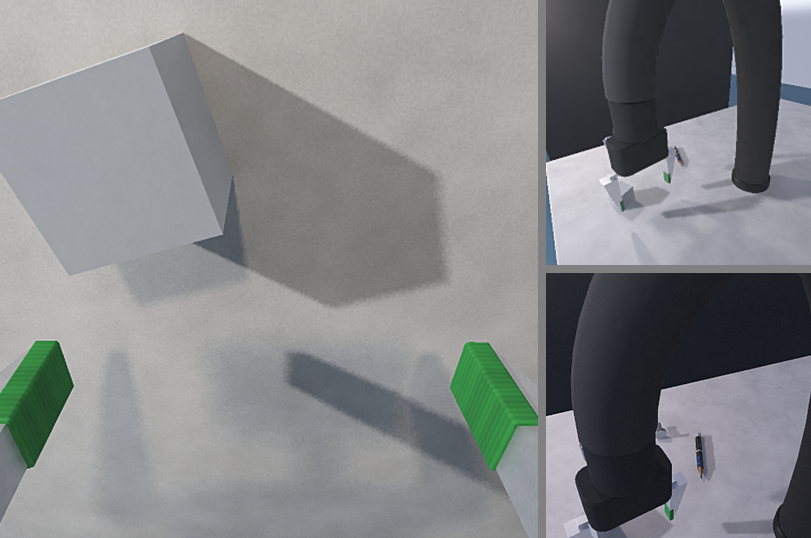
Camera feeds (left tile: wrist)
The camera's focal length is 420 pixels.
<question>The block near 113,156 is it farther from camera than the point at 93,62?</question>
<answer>No.</answer>
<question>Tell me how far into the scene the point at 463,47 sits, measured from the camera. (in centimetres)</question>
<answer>10.7cm.</answer>
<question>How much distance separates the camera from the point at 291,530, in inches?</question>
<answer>9.4in.</answer>
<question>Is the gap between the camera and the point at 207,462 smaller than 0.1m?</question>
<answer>No.</answer>
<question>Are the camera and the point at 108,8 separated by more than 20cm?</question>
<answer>No.</answer>
